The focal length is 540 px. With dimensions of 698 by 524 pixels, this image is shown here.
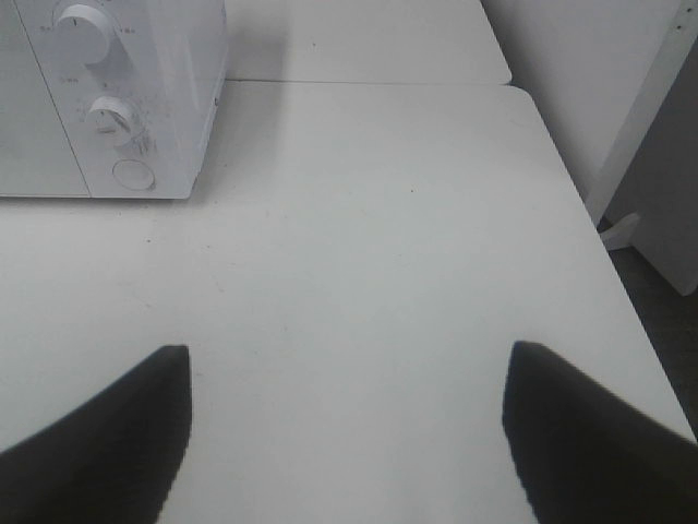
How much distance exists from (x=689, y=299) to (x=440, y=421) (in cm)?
123.1

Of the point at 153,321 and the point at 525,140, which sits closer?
the point at 153,321

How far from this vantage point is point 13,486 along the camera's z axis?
6.7cm

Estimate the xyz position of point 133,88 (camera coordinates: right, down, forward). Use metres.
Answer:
(-0.172, -0.121, 0.438)

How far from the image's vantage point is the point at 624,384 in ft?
1.402

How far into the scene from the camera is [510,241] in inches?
20.83

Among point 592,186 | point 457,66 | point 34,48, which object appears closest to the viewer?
point 34,48

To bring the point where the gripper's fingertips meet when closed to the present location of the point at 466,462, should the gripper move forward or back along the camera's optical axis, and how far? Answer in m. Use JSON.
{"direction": "forward", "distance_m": 0.258}

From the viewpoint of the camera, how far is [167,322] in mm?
449

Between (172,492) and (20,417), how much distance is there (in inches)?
5.04

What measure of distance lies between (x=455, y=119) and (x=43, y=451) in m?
0.644

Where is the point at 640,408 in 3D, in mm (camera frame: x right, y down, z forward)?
(220, 126, 414)

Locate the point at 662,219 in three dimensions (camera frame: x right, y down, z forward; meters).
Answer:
(0.767, -0.052, 1.346)

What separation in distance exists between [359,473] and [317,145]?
1.206 feet

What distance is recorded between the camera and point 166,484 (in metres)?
0.106

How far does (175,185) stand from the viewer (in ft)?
1.682

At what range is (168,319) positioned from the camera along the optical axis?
0.451m

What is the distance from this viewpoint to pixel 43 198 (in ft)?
1.781

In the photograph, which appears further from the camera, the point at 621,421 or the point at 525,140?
the point at 525,140

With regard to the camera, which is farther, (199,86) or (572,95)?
(572,95)

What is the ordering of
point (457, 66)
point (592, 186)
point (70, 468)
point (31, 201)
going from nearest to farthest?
point (70, 468), point (31, 201), point (592, 186), point (457, 66)

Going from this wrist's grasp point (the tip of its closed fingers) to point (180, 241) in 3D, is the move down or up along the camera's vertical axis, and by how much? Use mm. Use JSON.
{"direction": "up", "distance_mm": 31}

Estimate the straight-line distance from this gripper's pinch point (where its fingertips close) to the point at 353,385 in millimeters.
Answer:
304

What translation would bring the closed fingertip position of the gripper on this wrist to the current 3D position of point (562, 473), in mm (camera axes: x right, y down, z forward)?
(37, 9, -24)

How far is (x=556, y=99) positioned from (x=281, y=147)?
0.351m

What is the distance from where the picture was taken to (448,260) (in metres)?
0.508

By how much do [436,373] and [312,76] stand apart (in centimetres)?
45.3
